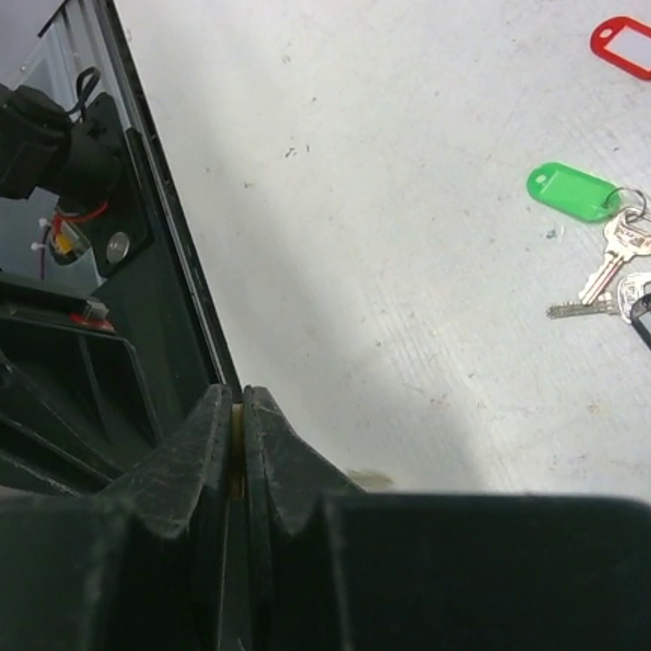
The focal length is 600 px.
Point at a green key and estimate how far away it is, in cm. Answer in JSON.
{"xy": [561, 187], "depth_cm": 31.5}
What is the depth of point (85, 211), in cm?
56.2
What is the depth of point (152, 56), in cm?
58.2
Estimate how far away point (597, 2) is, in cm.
32.6
